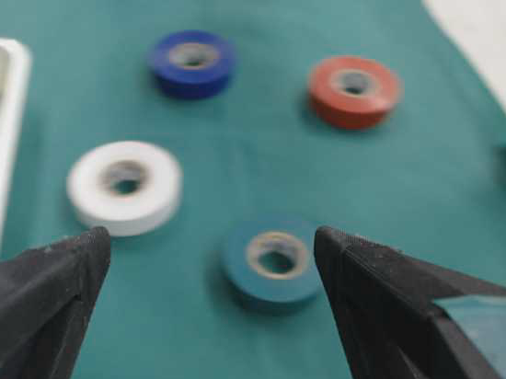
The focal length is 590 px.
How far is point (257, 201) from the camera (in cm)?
43.6
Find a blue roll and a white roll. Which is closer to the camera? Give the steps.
Blue roll: pixel (191, 62), depth ≈ 52.0 cm
White roll: pixel (124, 184), depth ≈ 43.9 cm
Compare the depths: 43.9 < 52.0
Answer: white roll
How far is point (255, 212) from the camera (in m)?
0.430
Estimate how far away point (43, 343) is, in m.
0.135
